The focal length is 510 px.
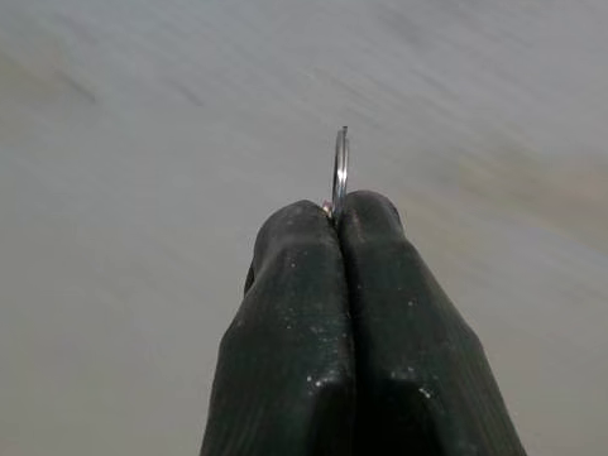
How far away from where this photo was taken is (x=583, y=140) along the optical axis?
177 mm

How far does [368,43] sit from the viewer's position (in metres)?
0.18

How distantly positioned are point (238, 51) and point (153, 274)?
0.385 feet

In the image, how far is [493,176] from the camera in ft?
0.63

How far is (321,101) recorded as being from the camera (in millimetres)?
190

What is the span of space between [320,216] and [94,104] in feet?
0.53

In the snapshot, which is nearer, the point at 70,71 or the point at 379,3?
the point at 379,3

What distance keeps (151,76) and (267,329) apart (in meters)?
0.17

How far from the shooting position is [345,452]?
2.46 inches

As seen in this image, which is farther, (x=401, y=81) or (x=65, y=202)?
(x=65, y=202)

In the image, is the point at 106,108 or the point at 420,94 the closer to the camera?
the point at 420,94

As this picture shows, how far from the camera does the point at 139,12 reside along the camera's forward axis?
188 millimetres

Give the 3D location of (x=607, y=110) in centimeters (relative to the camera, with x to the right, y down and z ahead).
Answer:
(10.1, -3.9, 17.0)

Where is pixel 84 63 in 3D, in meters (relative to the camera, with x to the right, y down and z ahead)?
(-0.090, -0.067, 0.205)

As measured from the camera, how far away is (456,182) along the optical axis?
0.641 feet

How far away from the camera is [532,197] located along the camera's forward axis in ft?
0.63

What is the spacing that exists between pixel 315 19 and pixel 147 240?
5.02 inches
